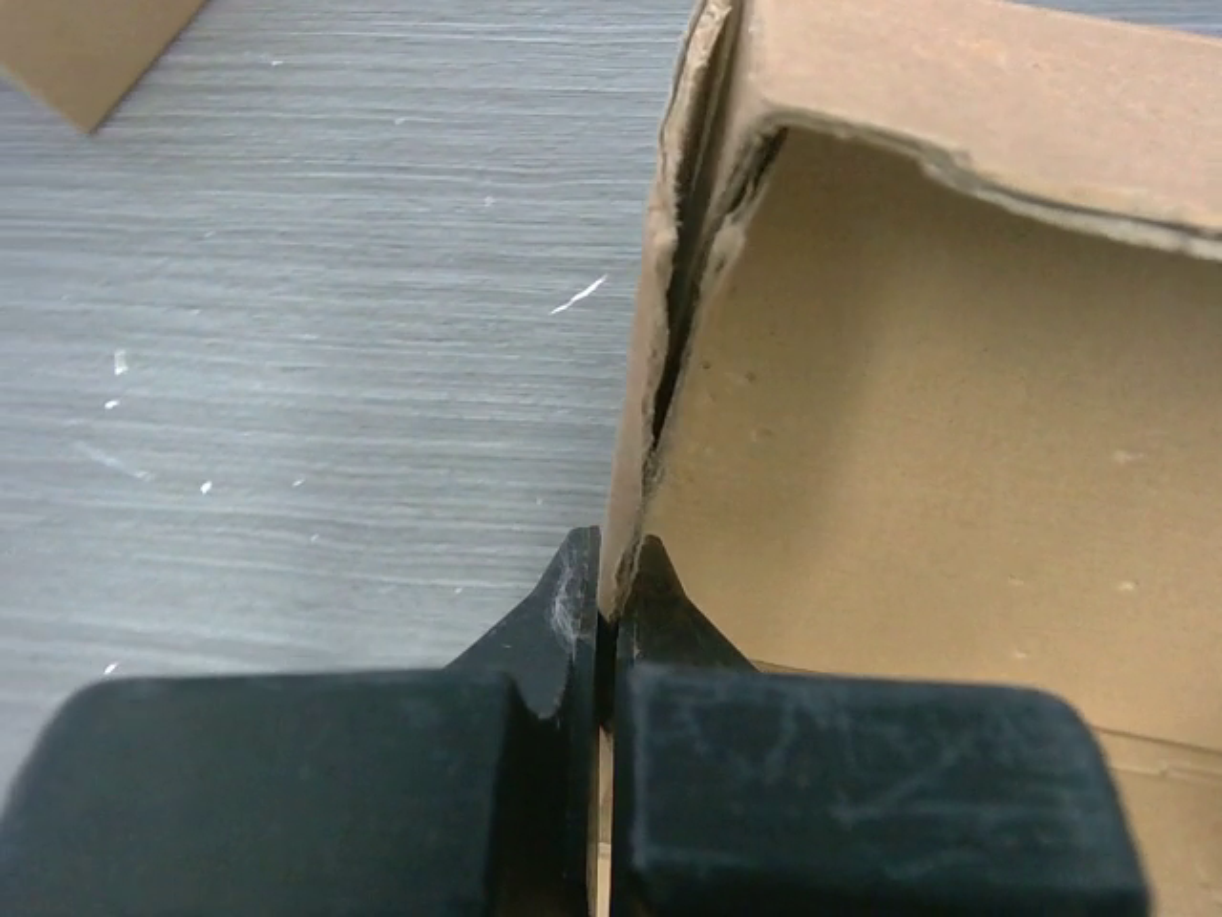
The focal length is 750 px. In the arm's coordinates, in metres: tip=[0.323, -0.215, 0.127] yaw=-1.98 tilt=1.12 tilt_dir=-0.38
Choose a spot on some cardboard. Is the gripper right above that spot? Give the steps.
Cardboard: at (79, 52)
Spot straight below the gripper: (625, 589)
Offset right in the image ≈ -0.220 m
Offset up in the image ≈ 0.210 m
Image right, in the arm's axes = (cos(yaw), sin(yaw)) = (cos(-1.98), sin(-1.98)) = (-0.398, -0.917)
Image up, in the arm's axes = (-sin(yaw), cos(yaw)) = (0.917, -0.398)
Move = offset right × image right + offset up × image up = -0.220 × (-0.398, -0.917) + 0.210 × (0.917, -0.398) = (0.280, 0.118) m
Goal = tip + move = (0.323, -0.215) + (0.280, 0.118) = (0.603, -0.097) m
Length of the move = √(0.280² + 0.118²) = 0.304 m
Lined up (within 0.02 m)? 0.304 ≥ 0.02, so no
